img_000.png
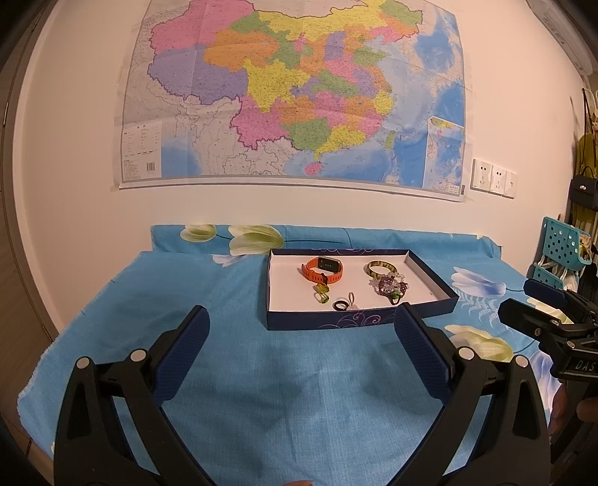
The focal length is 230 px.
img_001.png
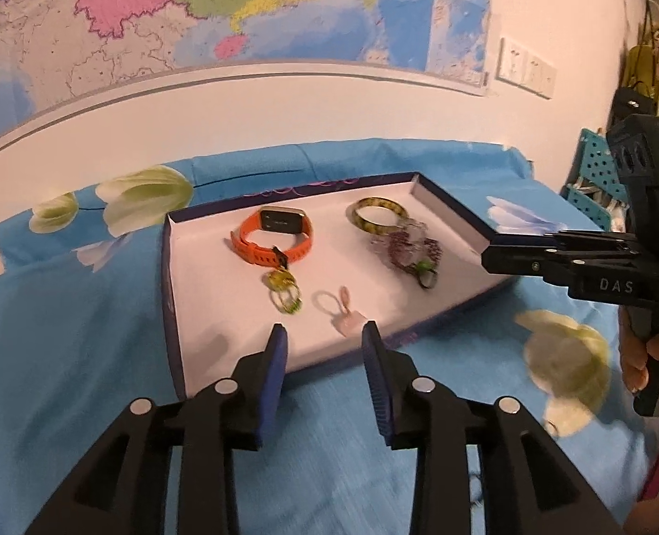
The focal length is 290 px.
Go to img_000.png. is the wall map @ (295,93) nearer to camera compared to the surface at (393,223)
yes
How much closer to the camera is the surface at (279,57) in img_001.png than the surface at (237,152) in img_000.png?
19.1 centimetres
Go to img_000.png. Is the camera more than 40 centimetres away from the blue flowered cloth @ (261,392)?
no
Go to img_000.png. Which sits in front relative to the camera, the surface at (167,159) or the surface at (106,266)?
the surface at (167,159)
